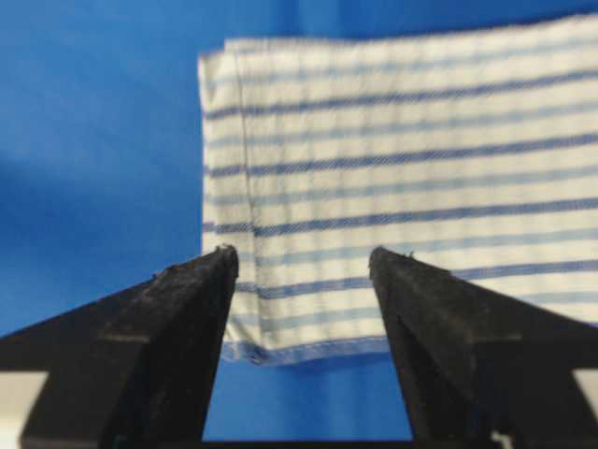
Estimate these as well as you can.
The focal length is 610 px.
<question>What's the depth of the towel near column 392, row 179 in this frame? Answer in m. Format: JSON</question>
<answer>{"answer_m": 0.282}</answer>
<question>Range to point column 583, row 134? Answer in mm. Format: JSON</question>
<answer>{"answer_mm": 276}</answer>
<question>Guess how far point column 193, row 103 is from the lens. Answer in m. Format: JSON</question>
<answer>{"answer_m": 0.300}</answer>
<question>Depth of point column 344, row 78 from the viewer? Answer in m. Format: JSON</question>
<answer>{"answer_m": 0.291}</answer>
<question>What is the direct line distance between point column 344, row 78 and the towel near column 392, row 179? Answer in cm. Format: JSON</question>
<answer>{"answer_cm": 5.5}</answer>
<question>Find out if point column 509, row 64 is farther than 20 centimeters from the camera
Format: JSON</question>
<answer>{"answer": true}</answer>
